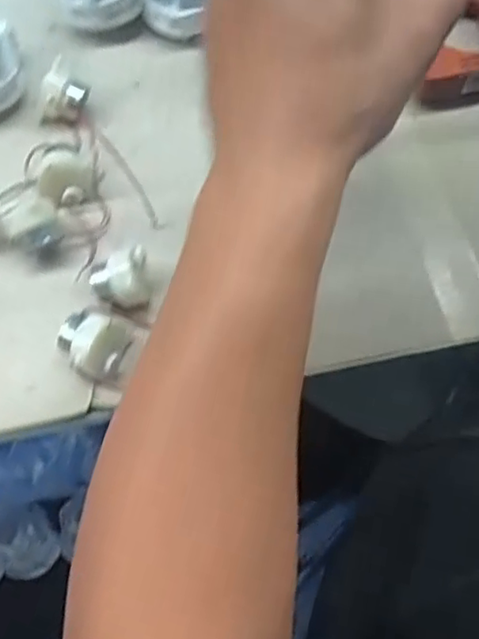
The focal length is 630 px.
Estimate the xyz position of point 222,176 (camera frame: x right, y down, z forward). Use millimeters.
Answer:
(-6, -51, 223)

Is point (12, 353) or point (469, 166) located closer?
point (12, 353)

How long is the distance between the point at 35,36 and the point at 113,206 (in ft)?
0.524

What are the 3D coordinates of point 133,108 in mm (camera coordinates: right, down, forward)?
(-70, -139, 411)

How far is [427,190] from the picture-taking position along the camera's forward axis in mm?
412

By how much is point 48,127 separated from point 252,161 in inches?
9.34

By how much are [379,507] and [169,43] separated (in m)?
0.328

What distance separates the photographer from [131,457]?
22.3cm

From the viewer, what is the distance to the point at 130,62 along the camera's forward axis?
0.428m

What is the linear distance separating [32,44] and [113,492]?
1.144 feet

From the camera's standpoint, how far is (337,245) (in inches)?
15.29

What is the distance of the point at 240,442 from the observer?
22.9 centimetres

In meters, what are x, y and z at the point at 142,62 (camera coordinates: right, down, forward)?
(-0.067, -0.175, 0.427)

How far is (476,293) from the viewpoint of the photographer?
0.391 metres

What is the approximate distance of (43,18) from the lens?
0.451 m

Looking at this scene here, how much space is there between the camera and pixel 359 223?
0.398m

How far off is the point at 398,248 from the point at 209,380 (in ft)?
0.707

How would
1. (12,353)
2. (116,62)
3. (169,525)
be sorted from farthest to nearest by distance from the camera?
(116,62) > (12,353) > (169,525)

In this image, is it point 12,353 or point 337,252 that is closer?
point 12,353

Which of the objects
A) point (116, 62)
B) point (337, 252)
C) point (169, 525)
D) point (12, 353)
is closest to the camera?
point (169, 525)

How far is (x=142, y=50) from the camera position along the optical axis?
0.433 meters

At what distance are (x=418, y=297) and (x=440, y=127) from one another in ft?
0.397
